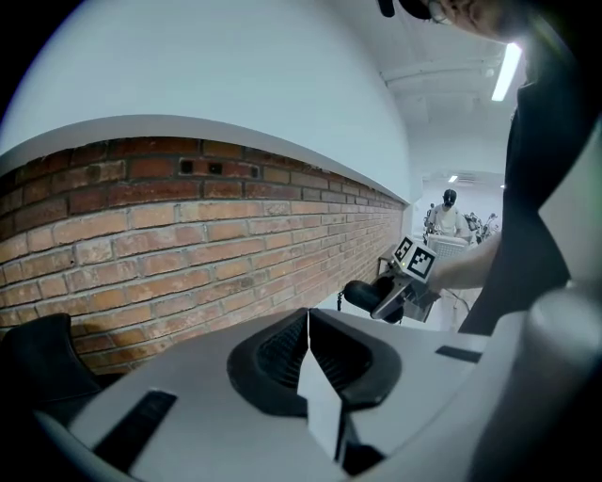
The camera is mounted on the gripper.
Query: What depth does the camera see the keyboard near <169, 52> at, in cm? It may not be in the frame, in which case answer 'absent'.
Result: absent
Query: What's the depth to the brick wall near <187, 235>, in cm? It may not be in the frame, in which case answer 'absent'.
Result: 30.7
